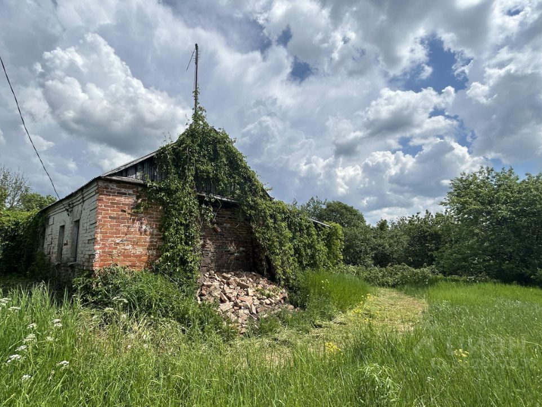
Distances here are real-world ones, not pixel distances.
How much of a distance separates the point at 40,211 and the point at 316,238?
38.9ft

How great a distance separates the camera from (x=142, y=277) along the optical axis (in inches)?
245

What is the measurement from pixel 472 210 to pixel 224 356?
14.7m

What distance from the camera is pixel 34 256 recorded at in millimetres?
11448

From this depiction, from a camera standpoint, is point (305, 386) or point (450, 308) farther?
point (450, 308)

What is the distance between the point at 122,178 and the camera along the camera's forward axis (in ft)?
23.1

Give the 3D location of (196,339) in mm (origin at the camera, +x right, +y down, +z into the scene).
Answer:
(-1116, 2008, 4158)

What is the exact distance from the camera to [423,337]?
4115 millimetres

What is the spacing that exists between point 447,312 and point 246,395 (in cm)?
578

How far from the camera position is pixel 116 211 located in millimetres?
6909

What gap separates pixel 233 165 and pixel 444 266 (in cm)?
1201

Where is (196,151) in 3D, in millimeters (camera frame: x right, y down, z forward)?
(-2275, -1559, 8415)

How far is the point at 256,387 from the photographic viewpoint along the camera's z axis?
2.86 metres

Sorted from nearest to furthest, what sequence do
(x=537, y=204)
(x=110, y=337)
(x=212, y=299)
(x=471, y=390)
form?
(x=471, y=390) → (x=110, y=337) → (x=212, y=299) → (x=537, y=204)

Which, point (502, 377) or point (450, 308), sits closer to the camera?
point (502, 377)

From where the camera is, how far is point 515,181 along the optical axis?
1430cm

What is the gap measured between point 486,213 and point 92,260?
16.2m

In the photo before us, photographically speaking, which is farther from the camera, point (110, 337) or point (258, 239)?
point (258, 239)

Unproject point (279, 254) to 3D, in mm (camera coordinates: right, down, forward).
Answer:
(220, 1579, 9037)

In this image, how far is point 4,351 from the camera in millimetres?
2632

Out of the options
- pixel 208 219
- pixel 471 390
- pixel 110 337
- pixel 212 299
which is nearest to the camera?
pixel 471 390

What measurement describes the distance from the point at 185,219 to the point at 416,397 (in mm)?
6191

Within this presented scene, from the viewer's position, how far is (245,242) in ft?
32.3
